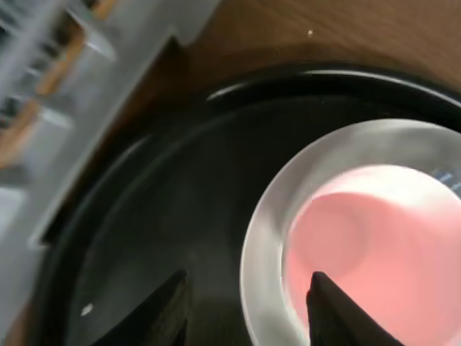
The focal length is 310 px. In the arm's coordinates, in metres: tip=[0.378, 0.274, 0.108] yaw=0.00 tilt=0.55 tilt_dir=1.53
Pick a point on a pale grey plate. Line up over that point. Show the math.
Pale grey plate: at (270, 231)
Spot straight below the gripper: (244, 249)
Gap right in the picture ≈ 0.017 m
Gap up in the picture ≈ 0.010 m
Picture right, in the arm's axes = (cos(yaw), sin(yaw)) = (cos(0.00), sin(0.00)) = (1.000, 0.000)
Picture up, in the arm's axes = (-sin(yaw), cos(yaw)) = (0.000, 1.000)
Move = gap right × picture right + gap up × picture up = 0.017 × (1.000, 0.000) + 0.010 × (0.000, 1.000) = (0.017, 0.010) m
New position = tip + move = (0.378, 0.274) + (0.017, 0.010) = (0.395, 0.284) m
Length of the move = √(0.017² + 0.010²) = 0.01972 m
Lined up before the move (within 0.02 m)? 0.01972 < 0.02, so yes
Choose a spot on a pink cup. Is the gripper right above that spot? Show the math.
Pink cup: at (395, 251)
Spot straight below the gripper: (244, 249)
Gap right in the picture ≈ 0.101 m
Gap up in the picture ≈ -0.004 m
Picture right, in the arm's axes = (cos(yaw), sin(yaw)) = (cos(0.00), sin(0.00)) = (1.000, 0.000)
Picture up, in the arm's axes = (-sin(yaw), cos(yaw)) = (0.000, 1.000)
Move = gap right × picture right + gap up × picture up = 0.101 × (1.000, 0.000) + (-0.004) × (0.000, 1.000) = (0.101, -0.004) m
New position = tip + move = (0.378, 0.274) + (0.101, -0.004) = (0.479, 0.270) m
Length of the move = √(0.101² + (-0.004)²) = 0.101 m
Lined up (within 0.02 m)? 0.101 ≥ 0.02, so no
